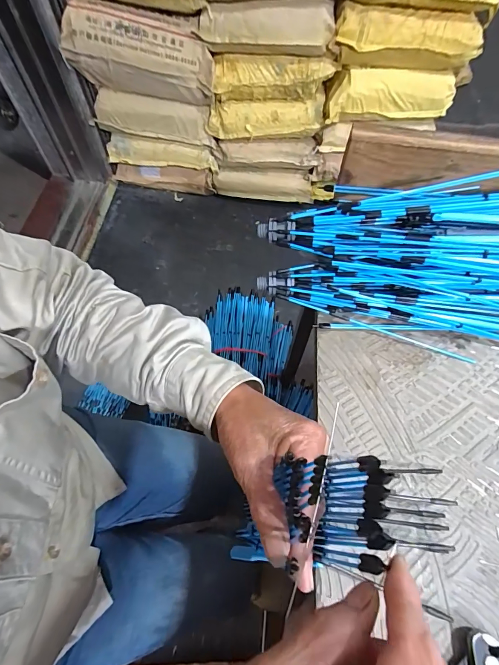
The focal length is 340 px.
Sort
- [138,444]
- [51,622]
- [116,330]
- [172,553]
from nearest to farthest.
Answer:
1. [116,330]
2. [51,622]
3. [172,553]
4. [138,444]

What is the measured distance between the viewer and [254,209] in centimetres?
145.0

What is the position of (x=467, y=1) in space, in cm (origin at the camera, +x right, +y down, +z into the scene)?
(58.6, -88.1, 93.6)

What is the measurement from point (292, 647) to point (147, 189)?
1598mm

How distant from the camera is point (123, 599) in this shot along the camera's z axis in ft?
1.29

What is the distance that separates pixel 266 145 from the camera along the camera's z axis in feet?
4.21

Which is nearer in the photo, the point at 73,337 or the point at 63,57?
the point at 73,337

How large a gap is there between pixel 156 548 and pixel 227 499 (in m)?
0.12

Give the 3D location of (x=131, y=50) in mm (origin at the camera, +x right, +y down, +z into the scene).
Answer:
(-351, -833, 1062)

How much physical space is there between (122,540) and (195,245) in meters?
1.10

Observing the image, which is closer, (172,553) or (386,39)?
(172,553)

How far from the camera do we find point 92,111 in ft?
4.06

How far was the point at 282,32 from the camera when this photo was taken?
1.03 meters

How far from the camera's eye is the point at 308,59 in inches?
42.42

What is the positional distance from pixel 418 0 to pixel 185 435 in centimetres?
126.7

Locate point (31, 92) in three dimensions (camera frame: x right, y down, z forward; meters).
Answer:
(-0.730, -0.799, 1.203)

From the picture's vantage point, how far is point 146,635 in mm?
394

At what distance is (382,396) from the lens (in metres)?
0.32

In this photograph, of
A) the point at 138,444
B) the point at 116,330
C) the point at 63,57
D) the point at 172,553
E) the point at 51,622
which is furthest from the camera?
the point at 63,57

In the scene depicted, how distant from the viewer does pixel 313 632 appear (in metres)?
0.13

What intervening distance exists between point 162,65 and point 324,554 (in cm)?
136.1

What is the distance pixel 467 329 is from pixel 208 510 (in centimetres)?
43.1

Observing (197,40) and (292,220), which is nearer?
(292,220)
